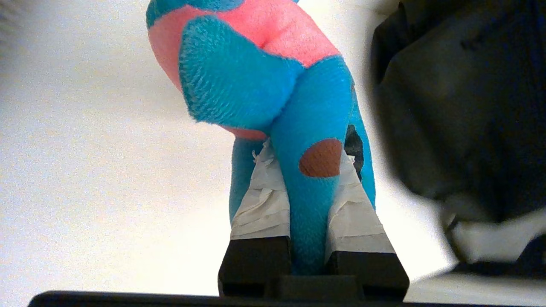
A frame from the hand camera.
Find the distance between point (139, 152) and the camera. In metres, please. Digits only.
0.284
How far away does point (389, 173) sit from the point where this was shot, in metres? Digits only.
0.439
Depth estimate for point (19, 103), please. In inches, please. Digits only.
9.9
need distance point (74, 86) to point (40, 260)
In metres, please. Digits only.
0.165
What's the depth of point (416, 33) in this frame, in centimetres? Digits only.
45.6
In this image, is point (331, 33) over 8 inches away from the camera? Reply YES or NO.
YES
